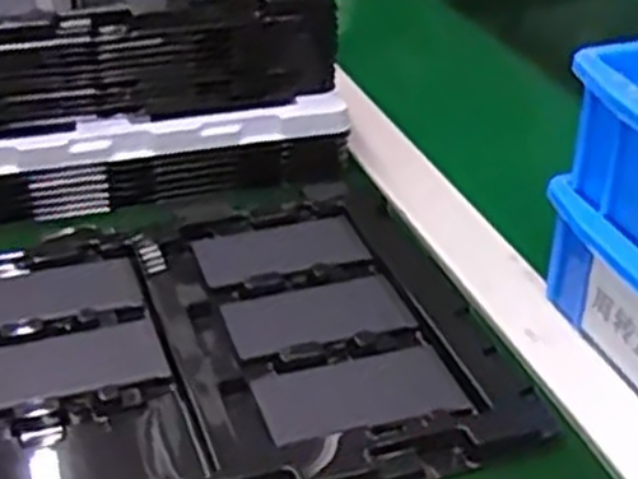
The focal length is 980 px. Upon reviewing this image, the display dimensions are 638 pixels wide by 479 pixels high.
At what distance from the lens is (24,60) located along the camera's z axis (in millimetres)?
541

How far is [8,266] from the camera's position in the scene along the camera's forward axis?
505mm

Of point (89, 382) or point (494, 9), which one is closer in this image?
point (89, 382)

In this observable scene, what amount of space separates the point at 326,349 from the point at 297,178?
161mm

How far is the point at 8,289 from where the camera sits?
49.1cm

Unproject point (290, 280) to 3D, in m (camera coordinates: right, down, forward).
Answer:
(-0.015, 0.021, 0.501)

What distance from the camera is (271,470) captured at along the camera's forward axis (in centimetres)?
38.5

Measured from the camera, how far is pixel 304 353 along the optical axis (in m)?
0.450

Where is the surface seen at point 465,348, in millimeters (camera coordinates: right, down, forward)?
(68, 51, 462)

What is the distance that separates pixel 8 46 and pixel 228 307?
19.5 cm

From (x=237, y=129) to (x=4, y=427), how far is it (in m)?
0.237

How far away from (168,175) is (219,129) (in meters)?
0.040

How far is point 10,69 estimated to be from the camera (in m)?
0.540

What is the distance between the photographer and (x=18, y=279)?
19.63 inches

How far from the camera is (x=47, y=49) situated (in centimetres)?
54.3

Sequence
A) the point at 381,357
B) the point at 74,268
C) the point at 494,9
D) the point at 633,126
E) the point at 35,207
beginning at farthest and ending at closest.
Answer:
the point at 494,9 > the point at 35,207 > the point at 74,268 > the point at 381,357 > the point at 633,126

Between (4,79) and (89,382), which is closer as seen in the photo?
(89,382)

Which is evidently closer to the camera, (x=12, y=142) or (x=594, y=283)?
(x=594, y=283)

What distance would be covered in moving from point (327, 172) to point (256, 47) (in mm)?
84

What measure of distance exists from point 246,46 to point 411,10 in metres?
0.402

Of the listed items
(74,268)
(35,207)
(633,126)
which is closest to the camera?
(633,126)

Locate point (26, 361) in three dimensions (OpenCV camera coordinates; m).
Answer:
(-0.137, 0.056, 0.444)

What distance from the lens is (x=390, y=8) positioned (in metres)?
0.935
